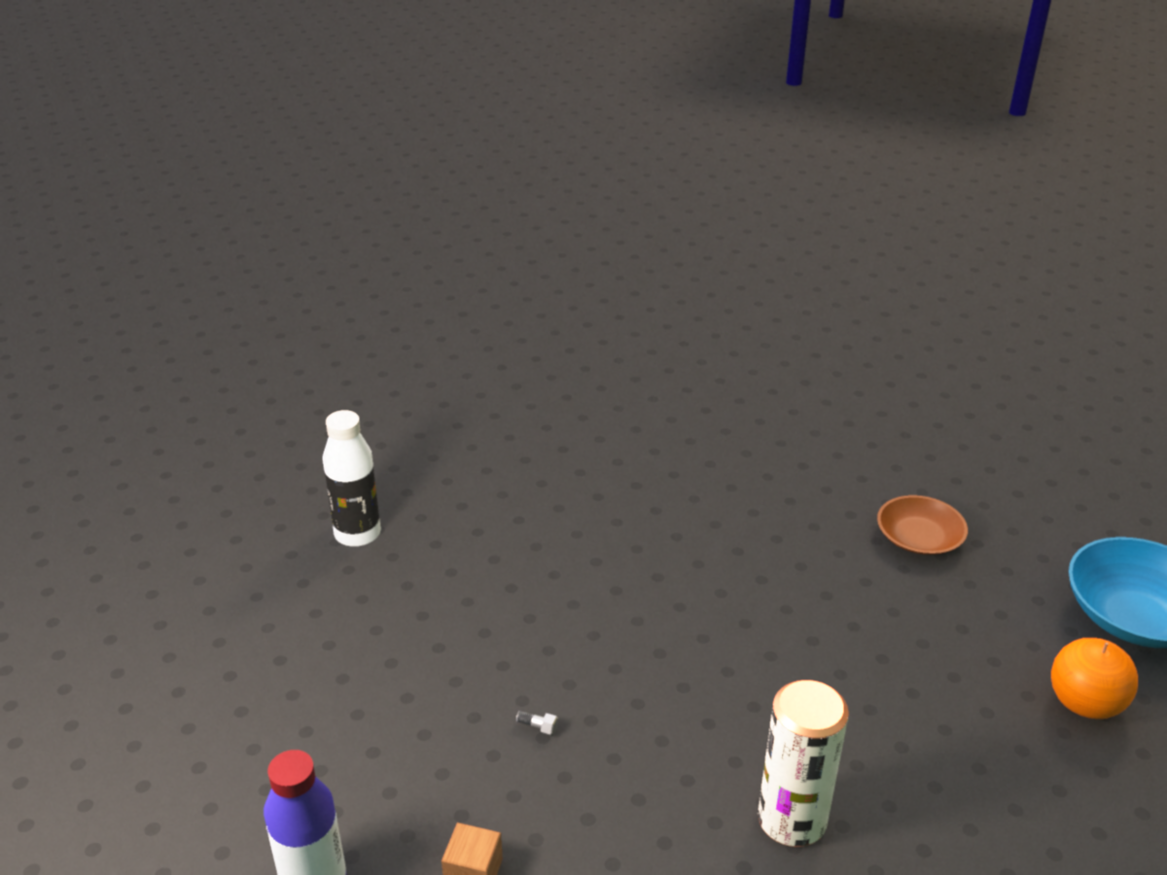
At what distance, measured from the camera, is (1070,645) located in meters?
1.061

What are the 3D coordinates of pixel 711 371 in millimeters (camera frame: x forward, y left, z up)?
(1481, -150, 77)

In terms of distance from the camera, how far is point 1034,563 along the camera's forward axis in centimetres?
121.7

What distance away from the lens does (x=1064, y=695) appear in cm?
104.7

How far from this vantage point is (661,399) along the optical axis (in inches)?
56.54

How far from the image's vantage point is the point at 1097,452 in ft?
4.460

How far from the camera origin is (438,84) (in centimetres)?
220.1

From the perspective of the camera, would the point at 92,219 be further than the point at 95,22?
No

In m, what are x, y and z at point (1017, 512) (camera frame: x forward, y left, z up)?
(1.278, -0.440, -0.076)

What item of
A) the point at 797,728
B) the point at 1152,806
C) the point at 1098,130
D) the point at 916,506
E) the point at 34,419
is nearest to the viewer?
the point at 797,728

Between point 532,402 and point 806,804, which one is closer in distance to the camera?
point 806,804

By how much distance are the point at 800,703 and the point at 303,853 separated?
1.189ft

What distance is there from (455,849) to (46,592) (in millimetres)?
510

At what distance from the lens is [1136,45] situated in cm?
237.4

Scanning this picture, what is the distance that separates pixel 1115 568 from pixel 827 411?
1.171 feet

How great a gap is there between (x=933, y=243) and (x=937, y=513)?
60.1 centimetres

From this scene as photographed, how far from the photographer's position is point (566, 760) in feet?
3.362
